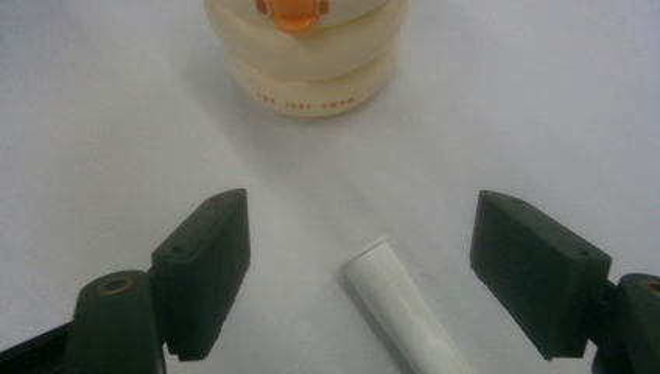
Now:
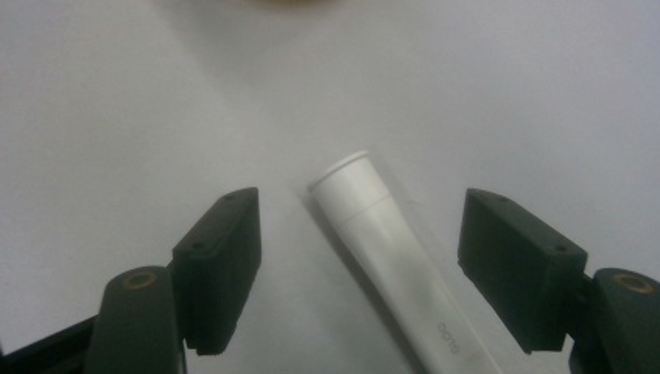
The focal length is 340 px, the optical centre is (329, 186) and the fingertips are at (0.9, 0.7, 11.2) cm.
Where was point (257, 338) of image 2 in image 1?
out of view
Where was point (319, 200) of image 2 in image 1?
[350, 277]
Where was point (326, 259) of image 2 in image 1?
[356, 324]
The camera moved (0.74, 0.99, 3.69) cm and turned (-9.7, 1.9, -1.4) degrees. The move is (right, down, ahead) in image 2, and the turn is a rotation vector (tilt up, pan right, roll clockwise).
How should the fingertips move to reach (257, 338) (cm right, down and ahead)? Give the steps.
In image 1: out of view, so can't triangulate
Depth by eye ≈ 13.0 cm
Right of the camera = (x − centre x) × depth ÷ focal length = (257 − 329) × 13.0 ÷ 340 = -2.8 cm
Down from the camera = (y − centre y) × depth ÷ focal length = (338 − 186) × 13.0 ÷ 340 = 5.8 cm
From the fingertips = (right, down, depth) − fingertips = (-2.8, 5.8, 13.0) − (0.9, 0.7, 11.2) = (-3.7, 5.1, 1.8) cm
Is that point where the fingertips would close? no
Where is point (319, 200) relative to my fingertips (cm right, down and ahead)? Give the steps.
In image 1: (350, 277)
Lens distortion: small
With the camera's turn undone = (350, 277) rotated by (9.7, -1.9, 1.4) degrees = (337, 218)
Shift in x = 337 − 319 = 18 px
Pixels from centre = 337 − 329 = 8 px
Depth = (focal length × move right − pixels from centre × move ahead) ÷ shift = (340 × 0.74 − 8 × 3.69) ÷ 18 = (251.6 − 29.52) ÷ 18 = 222.08 ÷ 18 = 12.3 cm
Right of the camera = (x − centre x) × depth ÷ focal length = (319 − 329) × 12.3 ÷ 340 = -0.4 cm
Down from the camera = (y − centre y) × depth ÷ focal length = (200 − 186) × 12.3 ÷ 340 = 0.5 cm
From the fingertips = (right, down, depth) − fingertips = (-0.4, 0.5, 12.3) − (0.9, 0.7, 11.2) = (-1.3, -0.2, 1.1) cm
Is that point where the fingertips would close? maybe
